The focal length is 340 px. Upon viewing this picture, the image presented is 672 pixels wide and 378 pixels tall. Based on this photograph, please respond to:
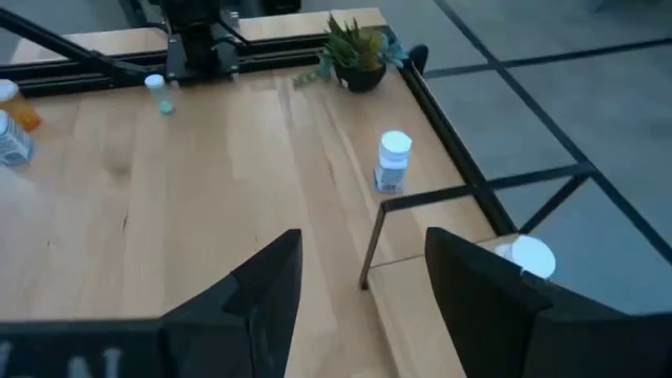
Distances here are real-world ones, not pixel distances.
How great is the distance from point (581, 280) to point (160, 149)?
5.081 feet

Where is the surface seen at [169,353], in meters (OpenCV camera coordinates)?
(-0.018, 0.018, 0.036)

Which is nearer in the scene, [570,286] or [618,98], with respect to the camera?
[570,286]

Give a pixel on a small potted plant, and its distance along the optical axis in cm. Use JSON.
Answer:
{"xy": [357, 49], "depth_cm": 54.7}

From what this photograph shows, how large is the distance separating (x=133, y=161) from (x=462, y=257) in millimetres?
545

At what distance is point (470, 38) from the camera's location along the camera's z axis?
2.36 m

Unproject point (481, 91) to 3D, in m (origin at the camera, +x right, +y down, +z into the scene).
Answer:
(0.875, -0.561, 2.004)

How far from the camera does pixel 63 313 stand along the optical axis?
379 millimetres

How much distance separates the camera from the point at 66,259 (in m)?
0.41

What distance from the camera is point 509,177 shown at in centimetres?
28.9

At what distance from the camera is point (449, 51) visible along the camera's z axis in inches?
88.06

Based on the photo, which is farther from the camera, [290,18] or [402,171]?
[290,18]

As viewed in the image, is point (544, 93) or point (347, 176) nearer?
point (347, 176)

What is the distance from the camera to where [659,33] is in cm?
252.4

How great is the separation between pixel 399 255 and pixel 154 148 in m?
0.40

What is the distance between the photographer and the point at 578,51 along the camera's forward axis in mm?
2325

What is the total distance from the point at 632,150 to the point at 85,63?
2.33 m

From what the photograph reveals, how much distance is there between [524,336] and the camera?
0.201ft
